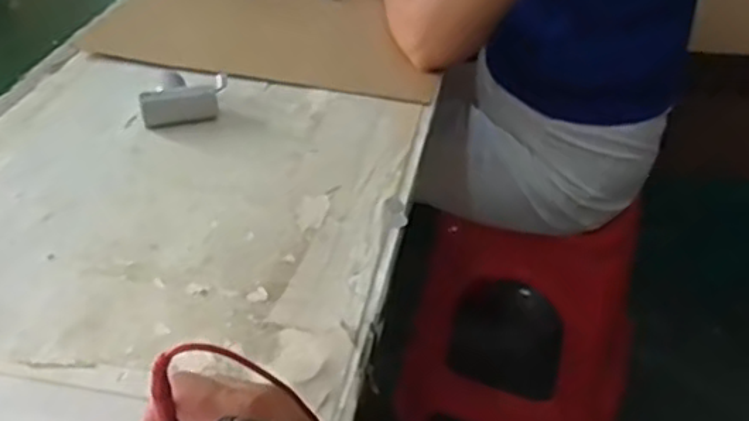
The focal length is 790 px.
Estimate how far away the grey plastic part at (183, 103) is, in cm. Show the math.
Edges: (138, 98), (227, 84)
True size ~ 9.1 cm
Size in pixels = sqrt((227 - 138)**2 + (98 - 84)**2) = 90 px
Depth = focal length * true size / size in pixels = 790 * 9.1 / 90 = 79.9 cm
